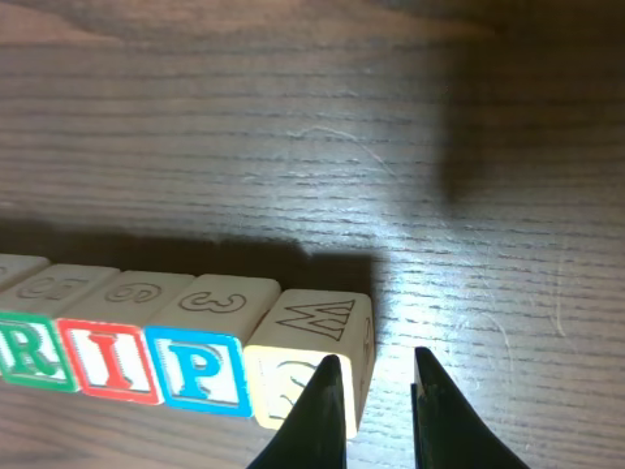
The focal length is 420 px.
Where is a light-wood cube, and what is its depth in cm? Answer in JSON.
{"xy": [99, 326], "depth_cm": 12.1}
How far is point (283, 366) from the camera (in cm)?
11.2
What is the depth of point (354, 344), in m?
0.114
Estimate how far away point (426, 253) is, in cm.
12.4
